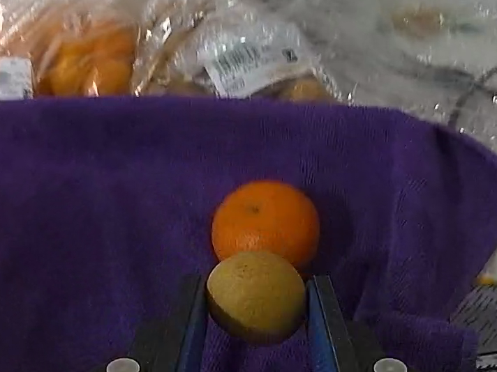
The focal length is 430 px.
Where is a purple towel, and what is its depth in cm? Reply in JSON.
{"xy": [71, 215], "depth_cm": 20.5}
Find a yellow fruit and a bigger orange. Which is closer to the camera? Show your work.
Yellow fruit: pixel (257, 294), depth ~ 10.6 cm
Bigger orange: pixel (265, 215), depth ~ 15.3 cm
Depths: 10.6 < 15.3
Answer: yellow fruit
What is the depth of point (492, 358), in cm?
13.3
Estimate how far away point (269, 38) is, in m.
0.21
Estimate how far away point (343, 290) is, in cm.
15.9
